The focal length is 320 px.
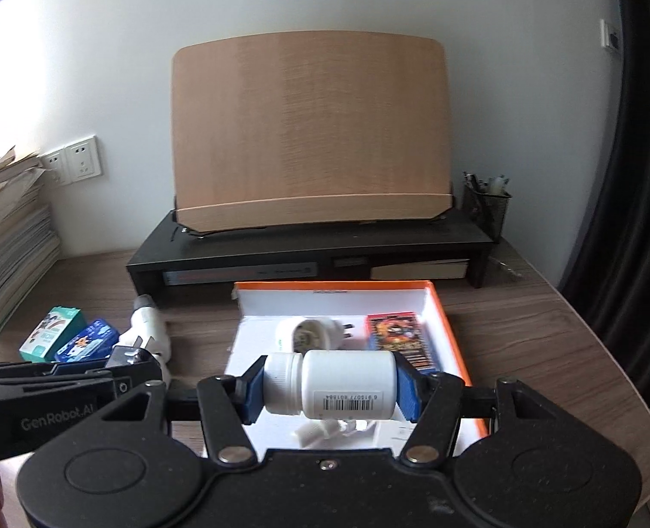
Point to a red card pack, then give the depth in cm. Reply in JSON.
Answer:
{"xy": [398, 334], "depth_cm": 32.3}

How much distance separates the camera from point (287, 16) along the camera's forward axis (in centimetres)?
40.5

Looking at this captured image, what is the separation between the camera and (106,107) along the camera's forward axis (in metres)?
0.440

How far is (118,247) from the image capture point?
1.898 feet

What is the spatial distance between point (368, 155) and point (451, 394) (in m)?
0.380

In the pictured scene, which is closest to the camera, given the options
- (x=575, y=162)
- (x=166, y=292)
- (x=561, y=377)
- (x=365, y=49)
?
(x=561, y=377)

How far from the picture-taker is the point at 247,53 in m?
0.358

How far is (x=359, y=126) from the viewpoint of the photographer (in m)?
0.399

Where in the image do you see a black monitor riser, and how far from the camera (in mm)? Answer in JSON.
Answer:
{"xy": [310, 246], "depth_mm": 385}

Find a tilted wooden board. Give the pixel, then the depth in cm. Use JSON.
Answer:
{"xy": [310, 135], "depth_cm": 39.9}

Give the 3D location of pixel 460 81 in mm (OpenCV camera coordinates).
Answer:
(242, -333, 472)

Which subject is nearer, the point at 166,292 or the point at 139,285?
the point at 139,285

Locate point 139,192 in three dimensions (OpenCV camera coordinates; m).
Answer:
(-0.354, -0.141, 0.530)

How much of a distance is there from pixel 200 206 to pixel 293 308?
7.31 inches

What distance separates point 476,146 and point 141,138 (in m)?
0.624

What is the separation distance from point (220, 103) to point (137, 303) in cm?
28.0

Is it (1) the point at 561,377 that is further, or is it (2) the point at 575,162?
(2) the point at 575,162

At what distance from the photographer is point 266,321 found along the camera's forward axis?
1.238 feet

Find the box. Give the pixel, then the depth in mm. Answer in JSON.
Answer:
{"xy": [445, 323], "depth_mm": 295}

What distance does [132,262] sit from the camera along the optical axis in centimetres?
36.8

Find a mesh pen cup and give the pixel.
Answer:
(486,212)

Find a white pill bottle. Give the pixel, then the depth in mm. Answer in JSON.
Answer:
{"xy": [335, 388], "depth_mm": 110}

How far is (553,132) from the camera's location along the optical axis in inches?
20.38
